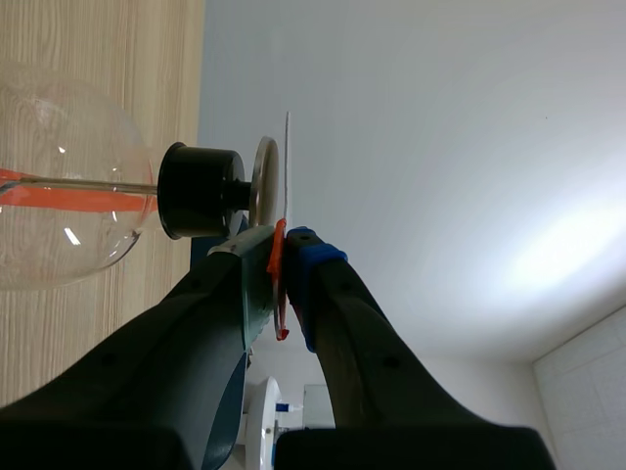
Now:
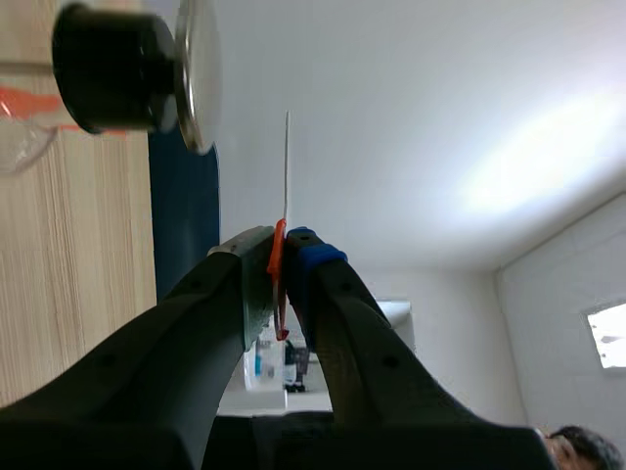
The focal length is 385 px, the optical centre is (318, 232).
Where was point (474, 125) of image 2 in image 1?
[502, 211]
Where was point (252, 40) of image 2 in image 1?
[291, 131]
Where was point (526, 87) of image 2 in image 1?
[552, 176]
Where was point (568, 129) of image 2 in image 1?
[599, 217]
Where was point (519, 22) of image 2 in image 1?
[541, 118]
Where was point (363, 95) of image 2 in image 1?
[392, 180]
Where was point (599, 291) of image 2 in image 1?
out of view
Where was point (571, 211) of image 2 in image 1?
[611, 299]
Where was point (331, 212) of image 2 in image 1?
hidden
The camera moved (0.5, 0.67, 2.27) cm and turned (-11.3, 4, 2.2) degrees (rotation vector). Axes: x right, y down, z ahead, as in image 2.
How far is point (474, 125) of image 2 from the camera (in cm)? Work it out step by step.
Match in image 1: (502, 211)
Lens distortion: small
With the camera's turn undone = (502, 211) rotated by (11.3, -4, -2.2) degrees = (473, 128)
Shift in y = 128 - 125 = 3 px, too small to triangulate
Estimated depth ≈ 154.0 cm
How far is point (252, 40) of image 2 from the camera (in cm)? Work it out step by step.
Match in image 1: (291, 131)
Lens distortion: small
With the camera's turn undone = (291, 131) rotated by (11.3, -4, -2.2) degrees = (255, 45)
Shift in y = 45 - 40 = 5 px, too small to triangulate
Estimated depth ≈ 116.1 cm
